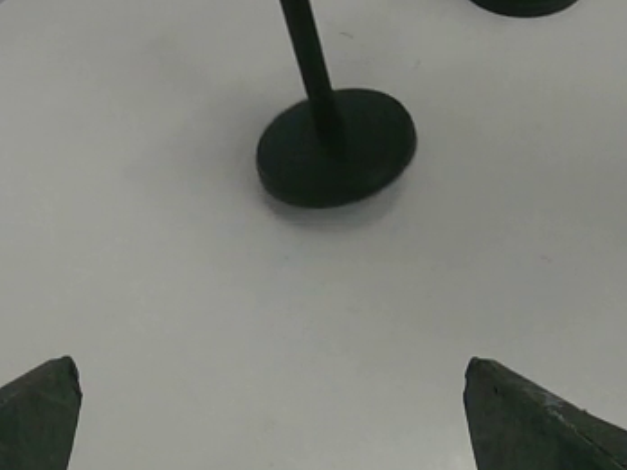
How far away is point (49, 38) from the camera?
0.628 m

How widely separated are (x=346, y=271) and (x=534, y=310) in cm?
12.4

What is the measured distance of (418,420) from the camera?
1.379 feet

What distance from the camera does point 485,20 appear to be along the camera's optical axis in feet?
2.002

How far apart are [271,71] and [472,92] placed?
16.2 cm

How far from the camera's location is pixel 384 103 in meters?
0.509

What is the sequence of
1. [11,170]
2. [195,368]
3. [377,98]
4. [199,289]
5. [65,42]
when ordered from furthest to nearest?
[65,42]
[11,170]
[377,98]
[199,289]
[195,368]

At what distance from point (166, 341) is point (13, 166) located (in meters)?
0.207

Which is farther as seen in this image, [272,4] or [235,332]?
[272,4]

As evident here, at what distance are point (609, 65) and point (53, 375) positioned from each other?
547mm

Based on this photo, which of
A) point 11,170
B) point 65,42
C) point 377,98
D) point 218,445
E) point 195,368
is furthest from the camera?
point 65,42

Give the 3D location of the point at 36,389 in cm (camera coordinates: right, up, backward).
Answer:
(-4.9, -2.7, -12.1)

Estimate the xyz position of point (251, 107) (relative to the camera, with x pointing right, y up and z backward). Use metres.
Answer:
(-0.050, 0.101, -0.570)

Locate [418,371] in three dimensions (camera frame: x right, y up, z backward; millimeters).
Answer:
(65, -85, -438)

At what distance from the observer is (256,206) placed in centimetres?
51.5

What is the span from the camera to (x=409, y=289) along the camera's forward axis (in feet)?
1.545

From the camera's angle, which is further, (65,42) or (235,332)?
(65,42)

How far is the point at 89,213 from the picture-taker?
519mm

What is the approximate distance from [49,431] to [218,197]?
40.1 centimetres

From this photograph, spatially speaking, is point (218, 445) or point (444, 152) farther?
point (444, 152)

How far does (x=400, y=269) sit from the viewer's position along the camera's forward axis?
479 mm

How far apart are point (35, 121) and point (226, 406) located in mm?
299

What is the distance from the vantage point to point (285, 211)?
0.511m
